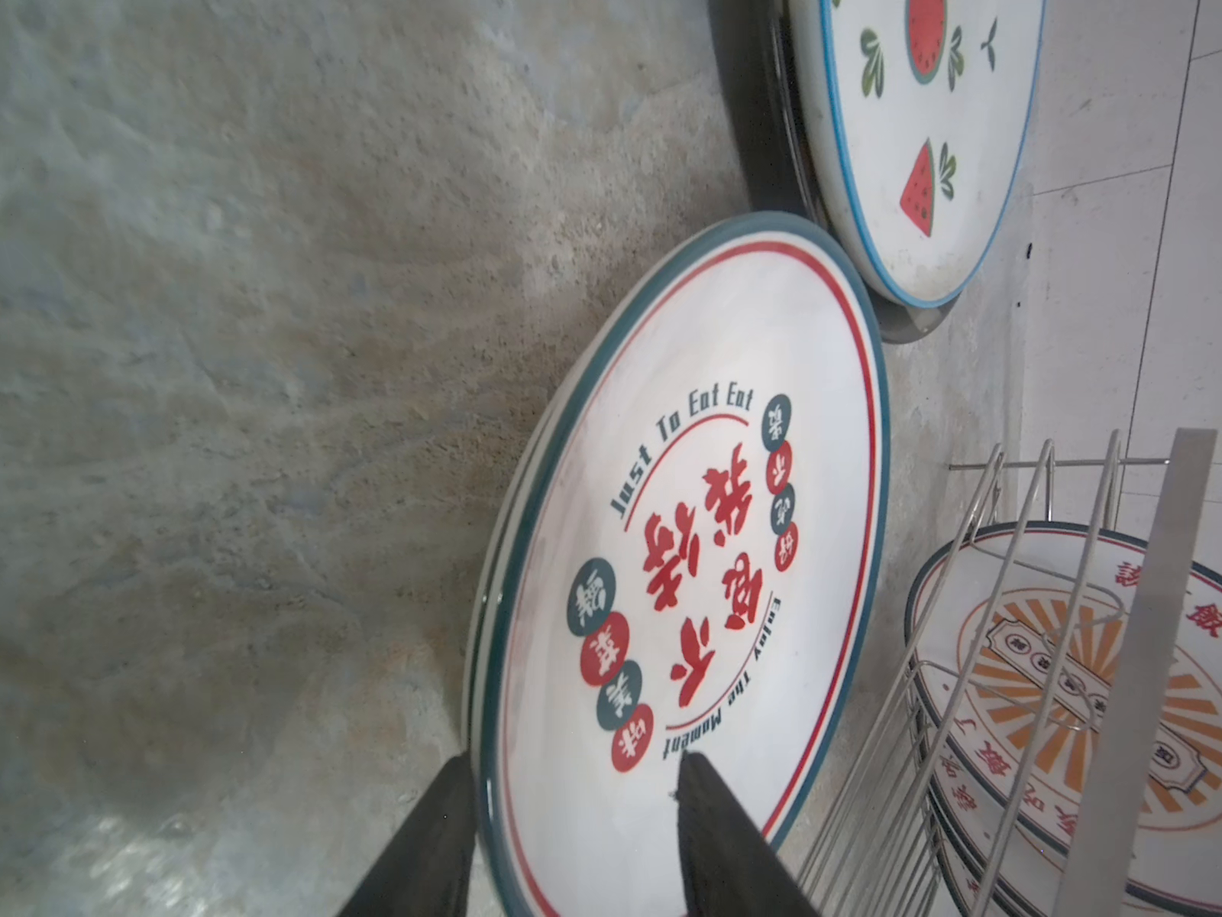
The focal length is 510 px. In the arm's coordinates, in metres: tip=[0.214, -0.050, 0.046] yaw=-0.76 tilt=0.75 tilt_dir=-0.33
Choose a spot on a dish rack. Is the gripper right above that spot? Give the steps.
Dish rack: pixel (838, 873)
Where the gripper would land: (517, 737)
Offset right in the image ≈ 0.268 m
Offset up in the image ≈ -0.227 m
Image right, in the arm's axes = (cos(yaw), sin(yaw)) = (cos(-0.76), sin(-0.76)) = (0.725, -0.689)
Image up, in the arm's axes = (-sin(yaw), cos(yaw)) = (0.689, 0.725)
Move = offset right × image right + offset up × image up = 0.268 × (0.725, -0.689) + (-0.227) × (0.689, 0.725) = (0.038, -0.349) m
New position = tip + move = (0.214, -0.050) + (0.038, -0.349) = (0.252, -0.399) m
Distance to move = √(0.038² + (-0.349)²) = 0.351 m
Lined up (within 0.02 m)? 0.351 ≥ 0.02, so no
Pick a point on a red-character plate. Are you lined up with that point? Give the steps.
Red-character plate: pixel (675, 600)
Where the gripper would land: (517, 737)
Offset right in the image ≈ 0.064 m
Offset up in the image ≈ 0.008 m
Image right, in the arm's axes = (cos(yaw), sin(yaw)) = (cos(-0.76), sin(-0.76)) = (0.725, -0.689)
Image up, in the arm's axes = (-sin(yaw), cos(yaw)) = (0.689, 0.725)
Move = offset right × image right + offset up × image up = 0.064 × (0.725, -0.689) + 0.008 × (0.689, 0.725) = (0.052, -0.038) m
New position = tip + move = (0.214, -0.050) + (0.052, -0.038) = (0.266, -0.088) m
Distance to move = √(0.052² + (-0.038)²) = 0.064 m
Lined up (within 0.02 m)? 0.064 ≥ 0.02, so no
